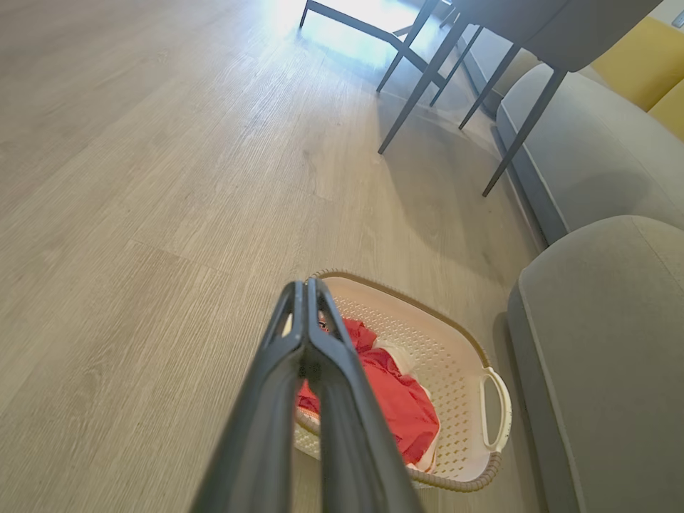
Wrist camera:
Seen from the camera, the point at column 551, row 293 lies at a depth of 65 centimeters.
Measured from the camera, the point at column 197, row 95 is 92 centimeters away.
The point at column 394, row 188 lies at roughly 101 centimeters from the camera.
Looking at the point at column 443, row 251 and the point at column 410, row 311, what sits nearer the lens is the point at column 410, row 311.
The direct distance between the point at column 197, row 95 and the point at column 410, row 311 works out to 82 centimeters.
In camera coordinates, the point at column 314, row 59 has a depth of 137 centimeters.
